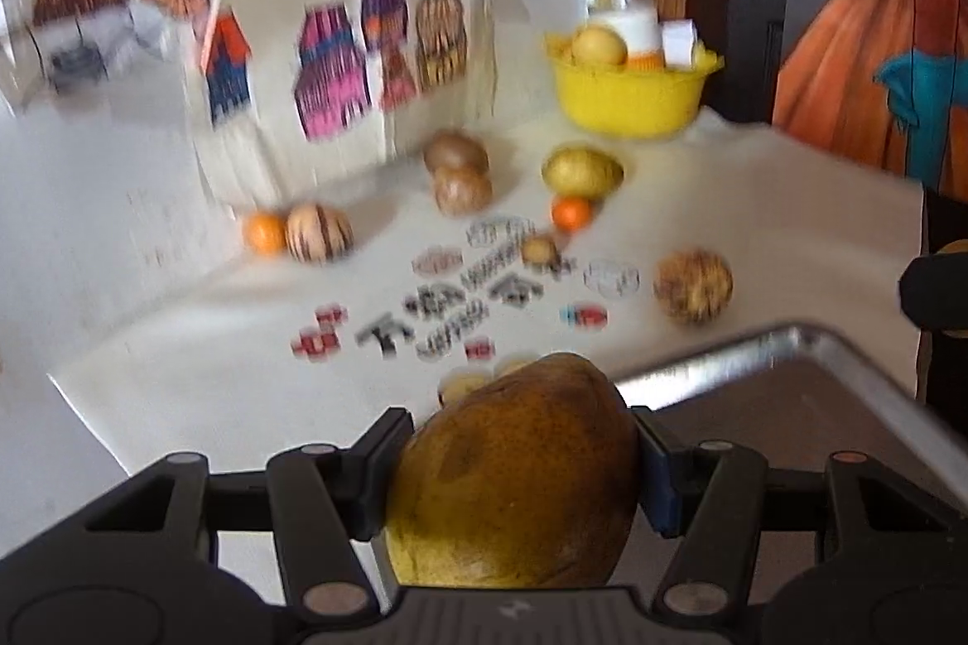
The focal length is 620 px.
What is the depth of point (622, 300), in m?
0.43
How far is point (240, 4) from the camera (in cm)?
38.8
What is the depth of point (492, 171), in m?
0.62
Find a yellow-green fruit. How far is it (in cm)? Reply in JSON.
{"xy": [517, 488], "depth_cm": 10.4}
